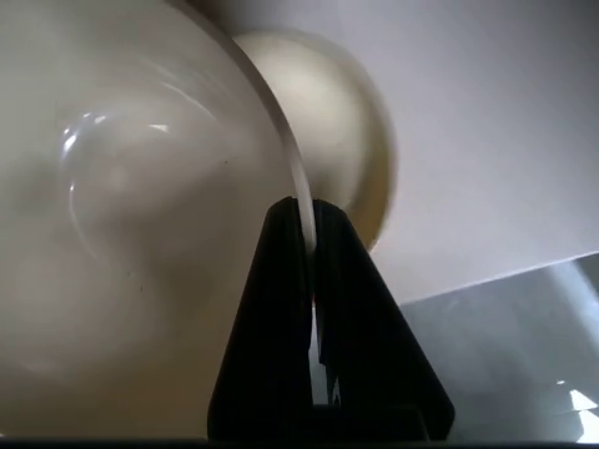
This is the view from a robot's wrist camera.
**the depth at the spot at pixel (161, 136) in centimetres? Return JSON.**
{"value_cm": 16.4}

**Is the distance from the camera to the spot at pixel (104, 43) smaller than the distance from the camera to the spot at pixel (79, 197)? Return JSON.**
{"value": true}

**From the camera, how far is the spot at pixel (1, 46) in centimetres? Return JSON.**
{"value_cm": 13.1}

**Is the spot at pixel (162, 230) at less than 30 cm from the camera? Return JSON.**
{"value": true}

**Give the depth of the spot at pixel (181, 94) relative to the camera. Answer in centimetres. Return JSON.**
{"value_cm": 15.1}

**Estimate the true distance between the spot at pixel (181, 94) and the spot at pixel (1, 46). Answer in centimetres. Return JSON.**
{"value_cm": 6.0}

